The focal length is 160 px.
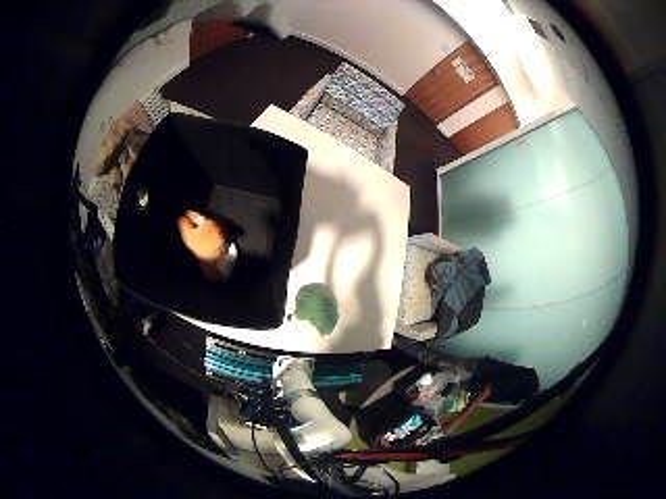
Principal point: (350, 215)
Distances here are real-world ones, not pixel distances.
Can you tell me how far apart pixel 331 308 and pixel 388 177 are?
623 millimetres

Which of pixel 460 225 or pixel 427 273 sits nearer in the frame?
pixel 427 273

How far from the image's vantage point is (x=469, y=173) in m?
2.084

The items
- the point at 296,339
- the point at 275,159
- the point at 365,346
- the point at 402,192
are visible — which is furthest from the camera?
the point at 402,192

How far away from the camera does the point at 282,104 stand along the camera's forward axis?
4.694 ft

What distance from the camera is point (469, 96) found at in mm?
2503

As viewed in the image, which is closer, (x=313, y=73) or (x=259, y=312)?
(x=259, y=312)

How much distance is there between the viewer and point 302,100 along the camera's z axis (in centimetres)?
82.9

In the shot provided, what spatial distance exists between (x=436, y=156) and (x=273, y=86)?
3.183 m

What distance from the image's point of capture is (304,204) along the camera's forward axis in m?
0.506

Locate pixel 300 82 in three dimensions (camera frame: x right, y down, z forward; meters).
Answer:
(-0.721, -1.801, 1.679)

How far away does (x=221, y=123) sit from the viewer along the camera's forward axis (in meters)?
0.171

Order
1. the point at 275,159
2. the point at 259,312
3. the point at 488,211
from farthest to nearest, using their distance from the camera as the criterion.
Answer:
the point at 488,211 > the point at 275,159 > the point at 259,312

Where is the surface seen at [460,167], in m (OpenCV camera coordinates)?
(1.818, -0.772, 2.258)

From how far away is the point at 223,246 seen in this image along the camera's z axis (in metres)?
0.292

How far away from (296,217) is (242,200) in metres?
0.313

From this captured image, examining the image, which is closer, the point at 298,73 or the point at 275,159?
the point at 275,159

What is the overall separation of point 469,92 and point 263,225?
14.807 ft

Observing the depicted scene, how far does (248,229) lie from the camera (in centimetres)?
39.0

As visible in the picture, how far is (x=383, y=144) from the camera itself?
1226mm

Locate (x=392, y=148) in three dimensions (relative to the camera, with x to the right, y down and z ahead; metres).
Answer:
(0.303, -0.499, 1.142)

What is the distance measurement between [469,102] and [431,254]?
3.886 metres

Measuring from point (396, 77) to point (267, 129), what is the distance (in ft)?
12.495
